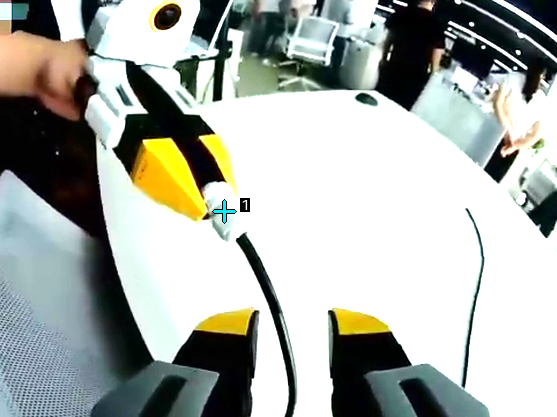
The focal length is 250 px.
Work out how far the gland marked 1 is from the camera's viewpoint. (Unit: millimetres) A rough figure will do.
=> 121 mm
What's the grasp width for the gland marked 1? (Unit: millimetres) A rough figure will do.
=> 18 mm
